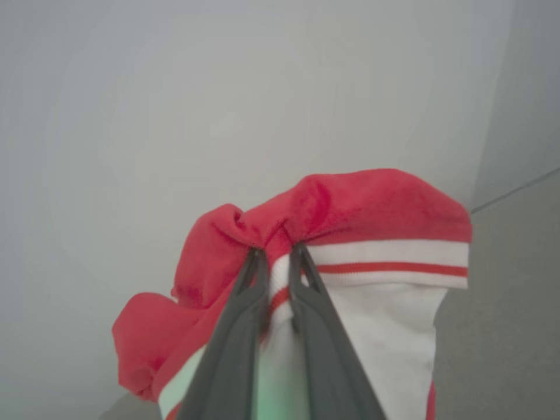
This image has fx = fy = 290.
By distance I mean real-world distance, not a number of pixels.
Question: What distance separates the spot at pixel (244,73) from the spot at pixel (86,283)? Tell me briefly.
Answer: Just about 0.413 m.

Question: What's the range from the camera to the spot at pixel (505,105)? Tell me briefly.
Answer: 0.573 m.

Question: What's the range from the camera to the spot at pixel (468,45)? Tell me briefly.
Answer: Its depth is about 0.461 m.

